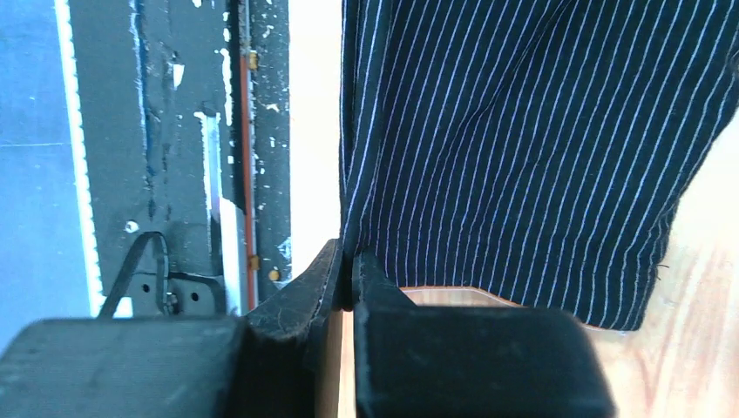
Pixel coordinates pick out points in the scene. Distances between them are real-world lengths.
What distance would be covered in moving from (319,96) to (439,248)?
0.334 feet

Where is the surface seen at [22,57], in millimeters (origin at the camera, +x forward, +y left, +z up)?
(256, 237, 103)

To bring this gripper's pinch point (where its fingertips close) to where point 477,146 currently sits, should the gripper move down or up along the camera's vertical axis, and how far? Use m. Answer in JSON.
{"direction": "up", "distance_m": 0.045}

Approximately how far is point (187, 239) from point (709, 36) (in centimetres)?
28.2

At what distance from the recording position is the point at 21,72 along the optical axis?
0.259m

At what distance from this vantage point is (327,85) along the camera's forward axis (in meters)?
0.198

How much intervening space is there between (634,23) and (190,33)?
224mm

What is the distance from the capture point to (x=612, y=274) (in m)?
0.165

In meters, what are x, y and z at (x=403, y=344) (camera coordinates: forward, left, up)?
(0.032, -0.003, -0.012)

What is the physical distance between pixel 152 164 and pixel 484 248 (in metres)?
0.207

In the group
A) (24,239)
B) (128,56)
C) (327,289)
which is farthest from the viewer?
(24,239)

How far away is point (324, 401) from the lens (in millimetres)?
77

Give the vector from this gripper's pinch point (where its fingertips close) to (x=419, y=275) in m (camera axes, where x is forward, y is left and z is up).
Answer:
(0.029, -0.032, -0.015)

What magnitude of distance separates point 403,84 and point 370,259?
8.4 cm

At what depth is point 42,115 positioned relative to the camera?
0.259 metres

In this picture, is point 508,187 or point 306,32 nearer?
point 508,187

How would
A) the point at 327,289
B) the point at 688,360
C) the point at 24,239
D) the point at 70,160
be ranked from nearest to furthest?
the point at 327,289 < the point at 688,360 < the point at 70,160 < the point at 24,239

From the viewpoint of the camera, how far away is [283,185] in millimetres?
236

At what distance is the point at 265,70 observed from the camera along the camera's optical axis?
229 mm

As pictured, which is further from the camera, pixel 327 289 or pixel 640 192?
pixel 640 192

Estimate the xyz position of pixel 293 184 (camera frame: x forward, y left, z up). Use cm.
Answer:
(21.2, 4.1, 1.3)

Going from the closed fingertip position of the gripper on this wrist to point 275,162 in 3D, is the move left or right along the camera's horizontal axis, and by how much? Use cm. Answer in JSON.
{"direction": "left", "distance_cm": 5.1}

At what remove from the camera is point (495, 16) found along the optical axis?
153mm

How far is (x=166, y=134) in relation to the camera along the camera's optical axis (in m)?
0.232

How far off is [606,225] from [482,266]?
2.22 inches

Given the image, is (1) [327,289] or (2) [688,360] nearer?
(1) [327,289]

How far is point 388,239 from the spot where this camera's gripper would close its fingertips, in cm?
3.0
